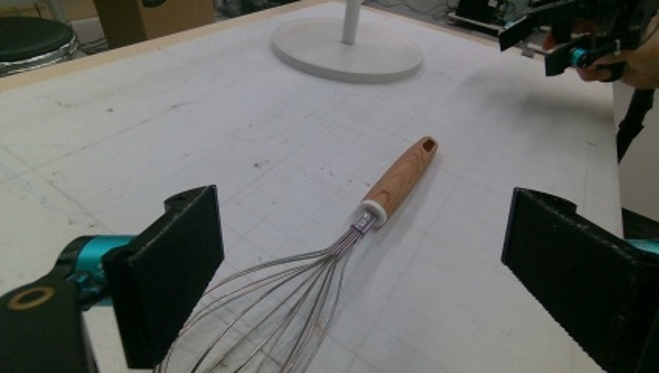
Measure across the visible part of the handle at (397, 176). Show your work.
Real span ≈ 2.1 cm
Edges: (389, 169), (411, 189)
Apparent span = √((411 - 389)² + (189 - 169)²) = 30 px
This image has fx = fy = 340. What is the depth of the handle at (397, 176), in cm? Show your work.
Depth = focal length · real span / apparent span = 340 · 2.1 / 30 = 23.8 cm
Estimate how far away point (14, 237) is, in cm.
19.4
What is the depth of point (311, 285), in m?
0.192
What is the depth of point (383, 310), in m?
0.186
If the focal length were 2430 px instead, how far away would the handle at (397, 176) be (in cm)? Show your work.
Depth = focal length · real span / apparent span = 2430 · 2.1 / 30 = 170.1 cm
